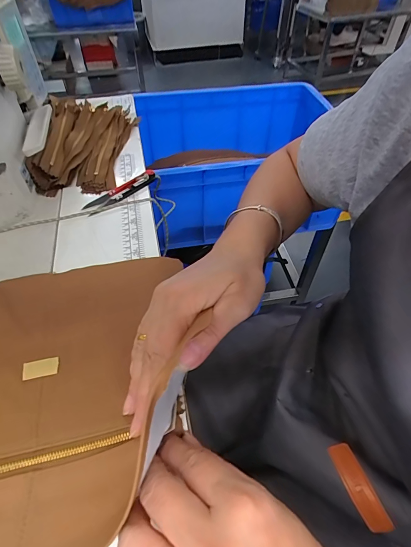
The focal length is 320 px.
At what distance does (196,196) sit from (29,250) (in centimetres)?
34.3

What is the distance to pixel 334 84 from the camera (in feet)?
6.775

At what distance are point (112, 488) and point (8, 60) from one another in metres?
0.403

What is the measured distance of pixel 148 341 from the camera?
0.747 feet

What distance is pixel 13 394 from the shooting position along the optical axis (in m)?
0.245

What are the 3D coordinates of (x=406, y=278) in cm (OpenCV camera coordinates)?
(14.1, 0.4, 22.4)

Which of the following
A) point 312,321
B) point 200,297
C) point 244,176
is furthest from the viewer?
point 244,176

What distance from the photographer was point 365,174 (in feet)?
0.905

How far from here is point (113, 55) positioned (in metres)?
2.276

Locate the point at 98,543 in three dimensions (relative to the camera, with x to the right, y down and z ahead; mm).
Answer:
(-58, 146, 172)

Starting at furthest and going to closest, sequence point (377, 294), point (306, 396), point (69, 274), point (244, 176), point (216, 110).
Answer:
point (216, 110) > point (244, 176) > point (306, 396) > point (69, 274) > point (377, 294)

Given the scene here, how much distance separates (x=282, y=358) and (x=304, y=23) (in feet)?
8.543

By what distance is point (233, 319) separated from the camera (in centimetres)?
21.8

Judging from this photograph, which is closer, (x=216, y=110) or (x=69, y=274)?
(x=69, y=274)

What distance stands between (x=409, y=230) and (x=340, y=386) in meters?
0.183

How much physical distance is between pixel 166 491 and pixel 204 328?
0.090 m

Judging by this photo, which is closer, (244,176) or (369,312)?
(369,312)

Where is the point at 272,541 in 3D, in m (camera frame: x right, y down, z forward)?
(0.030, 0.121, 0.144)

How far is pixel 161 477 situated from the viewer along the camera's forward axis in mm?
173

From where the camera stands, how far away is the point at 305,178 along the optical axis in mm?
355

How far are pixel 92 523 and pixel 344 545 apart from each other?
0.721ft

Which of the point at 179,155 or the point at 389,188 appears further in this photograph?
the point at 179,155

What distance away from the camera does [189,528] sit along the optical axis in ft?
0.489
